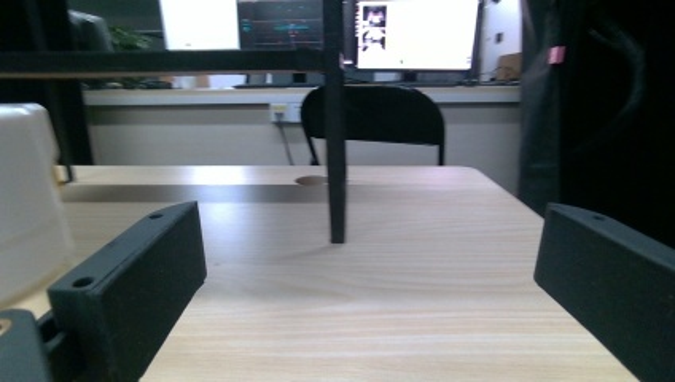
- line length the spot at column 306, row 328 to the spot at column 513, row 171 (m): 1.56
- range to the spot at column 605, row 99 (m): 1.13
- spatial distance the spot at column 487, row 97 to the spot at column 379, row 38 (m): 0.64
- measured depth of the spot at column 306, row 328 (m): 0.20
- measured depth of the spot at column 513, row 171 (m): 1.53
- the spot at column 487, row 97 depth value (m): 1.43
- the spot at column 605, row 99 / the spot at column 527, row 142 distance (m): 0.26
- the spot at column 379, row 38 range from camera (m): 1.74
